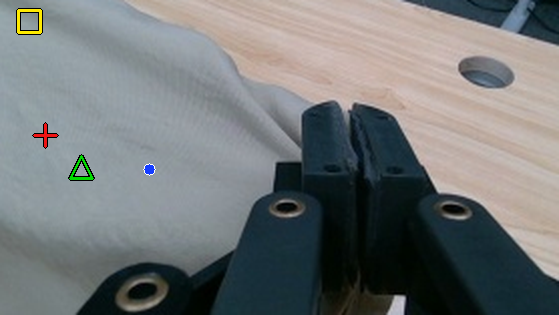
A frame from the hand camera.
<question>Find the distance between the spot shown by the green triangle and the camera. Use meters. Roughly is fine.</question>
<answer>around 0.14 meters</answer>
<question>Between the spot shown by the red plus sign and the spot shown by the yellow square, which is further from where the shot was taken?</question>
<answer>the spot shown by the yellow square</answer>
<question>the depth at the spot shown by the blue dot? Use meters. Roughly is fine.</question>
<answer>around 0.14 meters</answer>
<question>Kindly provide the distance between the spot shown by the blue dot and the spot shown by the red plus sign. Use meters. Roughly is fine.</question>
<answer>around 0.04 meters</answer>
